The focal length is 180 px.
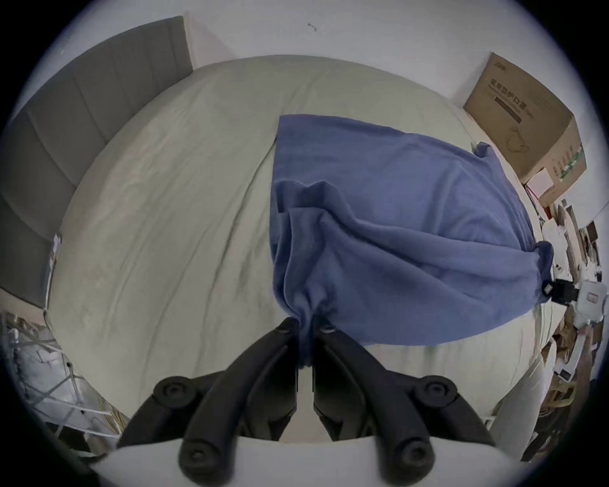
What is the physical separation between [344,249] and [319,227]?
0.031 m

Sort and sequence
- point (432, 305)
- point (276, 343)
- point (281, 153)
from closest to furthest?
point (276, 343) → point (432, 305) → point (281, 153)

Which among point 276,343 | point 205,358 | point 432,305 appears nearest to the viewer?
point 276,343

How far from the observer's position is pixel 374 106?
11.32 inches

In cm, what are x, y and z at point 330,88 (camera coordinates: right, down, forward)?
(6.0, -35.7, 31.0)

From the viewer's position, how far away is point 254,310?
0.137 m

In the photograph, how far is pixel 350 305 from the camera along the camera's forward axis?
151 mm

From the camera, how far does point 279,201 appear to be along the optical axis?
17.5cm

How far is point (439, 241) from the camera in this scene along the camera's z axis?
16.4 cm

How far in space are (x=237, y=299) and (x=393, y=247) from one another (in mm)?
153

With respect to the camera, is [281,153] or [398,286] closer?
[398,286]

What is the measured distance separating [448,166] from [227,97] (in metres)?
0.449

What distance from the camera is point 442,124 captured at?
32.0 cm

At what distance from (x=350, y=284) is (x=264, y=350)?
106 millimetres

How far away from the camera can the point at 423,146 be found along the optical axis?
9.24 inches

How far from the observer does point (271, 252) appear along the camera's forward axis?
0.157 metres

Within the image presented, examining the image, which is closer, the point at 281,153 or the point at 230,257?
the point at 230,257

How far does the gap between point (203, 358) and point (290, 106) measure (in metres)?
0.374

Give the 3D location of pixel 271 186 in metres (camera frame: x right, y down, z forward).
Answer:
(-0.036, -0.061, 0.184)

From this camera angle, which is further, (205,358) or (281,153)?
(281,153)

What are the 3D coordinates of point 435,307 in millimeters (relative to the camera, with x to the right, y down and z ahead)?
(134, 64, 146)

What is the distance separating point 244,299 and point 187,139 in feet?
0.878

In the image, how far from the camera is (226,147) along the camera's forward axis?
8.19 inches
